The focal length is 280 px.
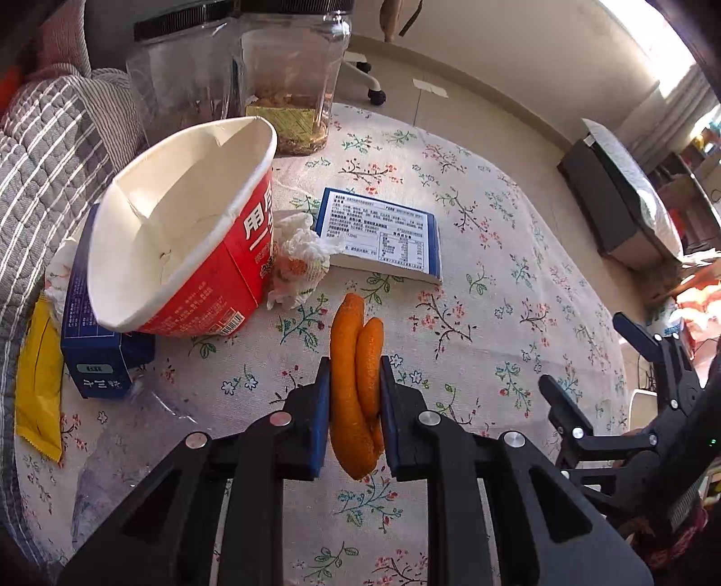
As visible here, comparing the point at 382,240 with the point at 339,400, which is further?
the point at 382,240

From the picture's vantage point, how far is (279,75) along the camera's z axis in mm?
166

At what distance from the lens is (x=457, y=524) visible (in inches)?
1.54

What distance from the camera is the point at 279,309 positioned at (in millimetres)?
178

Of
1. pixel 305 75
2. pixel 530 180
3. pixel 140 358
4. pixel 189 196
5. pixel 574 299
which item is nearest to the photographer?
pixel 140 358

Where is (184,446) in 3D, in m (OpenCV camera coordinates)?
(-0.048, 0.041, 0.059)

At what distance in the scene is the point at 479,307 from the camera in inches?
8.36

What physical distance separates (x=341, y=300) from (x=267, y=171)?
0.100 m

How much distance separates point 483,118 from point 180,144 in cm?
131.2

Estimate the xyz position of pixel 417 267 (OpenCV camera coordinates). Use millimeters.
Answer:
(43, -21, 190)

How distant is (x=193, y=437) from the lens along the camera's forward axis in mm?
64

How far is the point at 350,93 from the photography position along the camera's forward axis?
0.771 metres

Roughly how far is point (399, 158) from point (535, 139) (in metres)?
1.429

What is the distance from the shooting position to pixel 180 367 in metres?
0.146

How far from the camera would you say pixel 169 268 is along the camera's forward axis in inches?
6.59

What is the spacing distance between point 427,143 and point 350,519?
0.369 m

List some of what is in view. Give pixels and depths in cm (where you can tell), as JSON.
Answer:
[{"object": "yellow wrapper", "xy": [38, 383]}, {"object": "red paper noodle bowl", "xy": [189, 235], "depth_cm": 17.8}, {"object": "crumpled tissue", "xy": [298, 257], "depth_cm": 15.6}, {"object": "grey striped cushion", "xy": [41, 149]}, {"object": "flat blue-and-white box", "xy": [382, 232], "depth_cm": 19.4}, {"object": "dark blue box", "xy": [97, 356]}]

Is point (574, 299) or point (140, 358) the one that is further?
point (574, 299)
